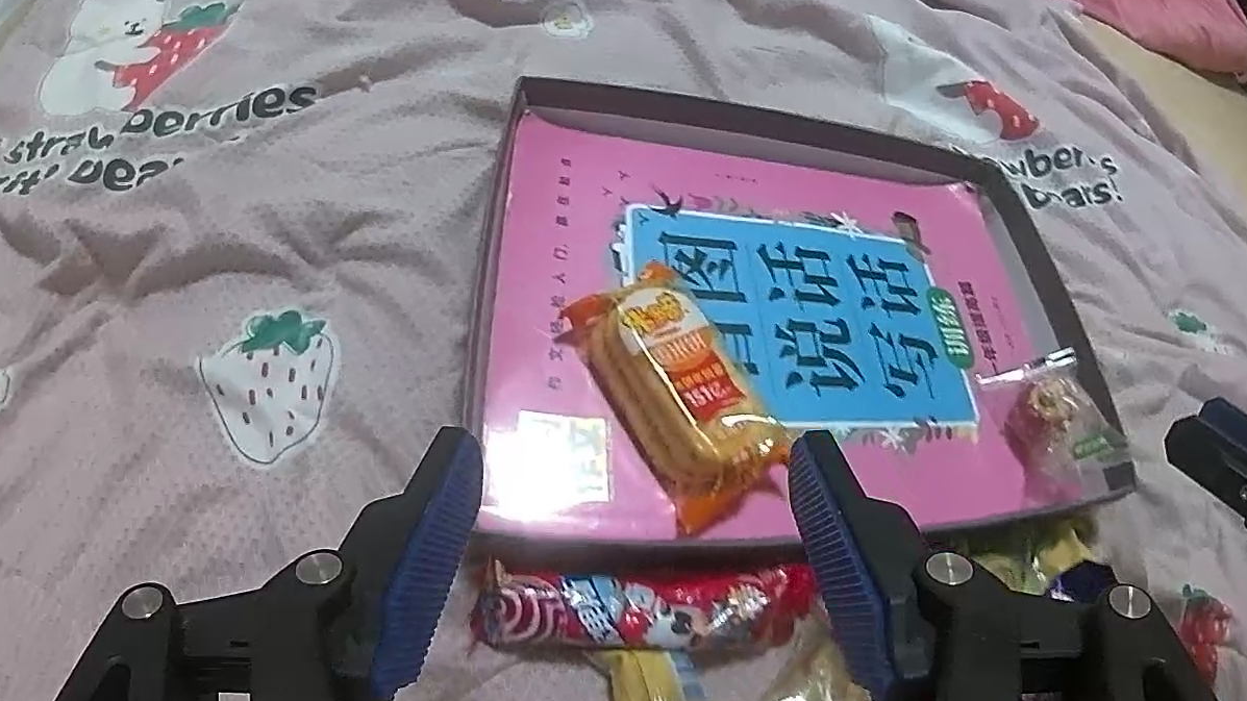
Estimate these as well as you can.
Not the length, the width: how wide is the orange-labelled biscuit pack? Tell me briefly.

Approximately 4.6 cm.

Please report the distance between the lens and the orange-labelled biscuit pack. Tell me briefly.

21.8 cm from the camera.

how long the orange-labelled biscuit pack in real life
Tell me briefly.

About 9.0 cm, I think.

